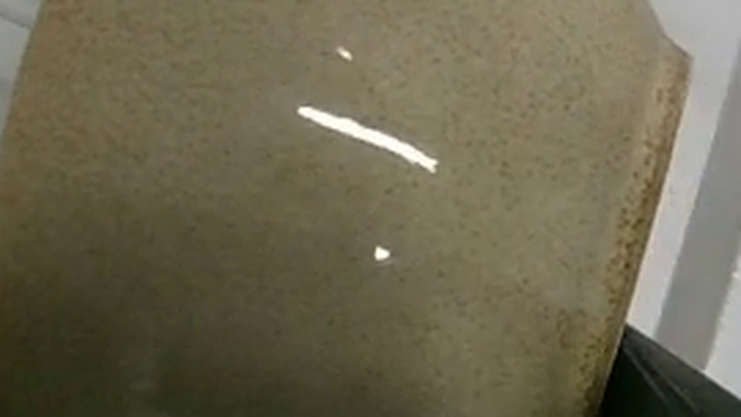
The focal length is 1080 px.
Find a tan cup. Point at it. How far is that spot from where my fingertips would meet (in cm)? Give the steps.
Where the fingertips would meet: at (315, 345), depth ≈ 14.9 cm
Tan cup: at (352, 86), depth ≈ 10.4 cm
Ahead = object depth - fingertip depth = 10.4 - 14.9 = -4.5 cm
Right of the fingertips ≈ 0.5 cm
Down from the fingertips ≈ -3.0 cm
Distance = sqrt(ahead^2 + right^2 + down^2) = sqrt((-4.5)^2 + 0.5^2 + (-3.0)^2) = 5.4 cm
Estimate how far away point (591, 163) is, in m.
0.12
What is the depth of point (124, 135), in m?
0.10
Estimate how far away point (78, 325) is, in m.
0.10
